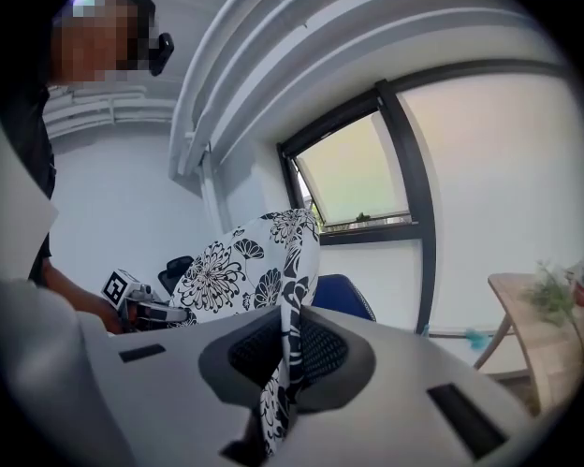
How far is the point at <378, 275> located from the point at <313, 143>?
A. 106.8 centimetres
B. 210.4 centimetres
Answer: A
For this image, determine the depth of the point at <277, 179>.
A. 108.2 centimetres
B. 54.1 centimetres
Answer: A
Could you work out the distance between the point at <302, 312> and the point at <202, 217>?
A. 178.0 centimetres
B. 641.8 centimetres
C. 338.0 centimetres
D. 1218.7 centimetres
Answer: A
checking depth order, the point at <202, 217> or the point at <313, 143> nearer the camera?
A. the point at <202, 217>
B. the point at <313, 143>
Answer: B
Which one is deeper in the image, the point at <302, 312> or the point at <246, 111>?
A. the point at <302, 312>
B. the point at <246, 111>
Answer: B
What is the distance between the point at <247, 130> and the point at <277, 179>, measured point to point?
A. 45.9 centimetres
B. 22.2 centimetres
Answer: A
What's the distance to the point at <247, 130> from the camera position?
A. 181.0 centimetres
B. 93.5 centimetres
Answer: B
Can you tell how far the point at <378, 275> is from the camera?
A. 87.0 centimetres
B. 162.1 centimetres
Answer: A
